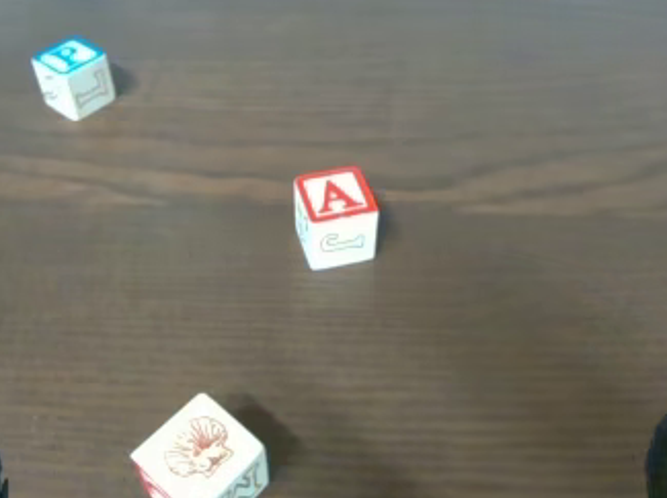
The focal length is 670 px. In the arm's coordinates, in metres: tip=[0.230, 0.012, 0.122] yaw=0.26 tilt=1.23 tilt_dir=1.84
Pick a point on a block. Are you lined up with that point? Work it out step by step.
Block: at (200, 462)
Going straight down, the gripper lands: below the image
Gap right in the image ≈ -0.037 m
Gap up in the image ≈ 0.050 m
Image right, in the arm's axes = (cos(yaw), sin(yaw)) = (cos(0.26), sin(0.26)) = (0.966, 0.257)
Image up, in the arm's axes = (-sin(yaw), cos(yaw)) = (-0.257, 0.966)
Move = gap right · image right + gap up · image up = -0.037 · (0.966, 0.257) + 0.050 · (-0.257, 0.966) = (-0.049, 0.039) m
Target = tip + move = (0.230, 0.012) + (-0.049, 0.039) = (0.181, 0.051) m
Distance to move = √((-0.049)² + 0.039²) = 0.063 m
Lined up (within 0.02 m)? 0.063 ≥ 0.02, so no
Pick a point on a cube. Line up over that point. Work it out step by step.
Cube: at (335, 210)
Going straight down, the gripper lands: below the image
Gap right in the image ≈ 0.005 m
Gap up in the image ≈ 0.160 m
Image right, in the arm's axes = (cos(yaw), sin(yaw)) = (cos(0.26), sin(0.26)) = (0.966, 0.257)
Image up, in the arm's axes = (-sin(yaw), cos(yaw)) = (-0.257, 0.966)
Move = gap right · image right + gap up · image up = 0.005 · (0.966, 0.257) + 0.160 · (-0.257, 0.966) = (-0.036, 0.156) m
Target = tip + move = (0.230, 0.012) + (-0.036, 0.156) = (0.194, 0.168) m
Distance to move = √((-0.036)² + 0.156²) = 0.160 m
Lined up before moving (within 0.02 m)? 0.160 ≥ 0.02, so no
